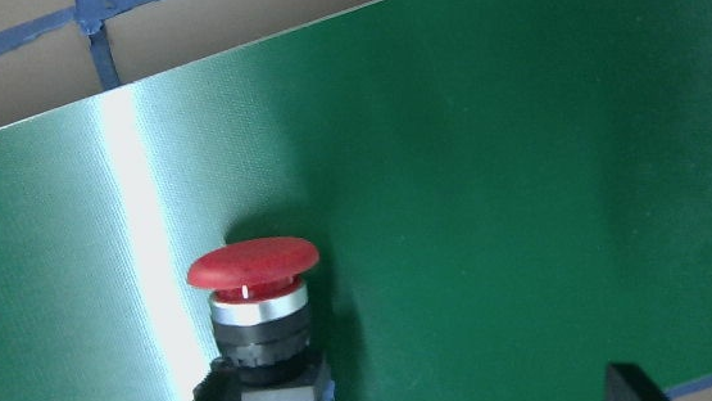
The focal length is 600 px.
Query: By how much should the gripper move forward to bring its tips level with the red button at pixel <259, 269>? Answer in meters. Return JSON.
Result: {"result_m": 0.016}
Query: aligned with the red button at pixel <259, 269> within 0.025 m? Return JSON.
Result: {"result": false}
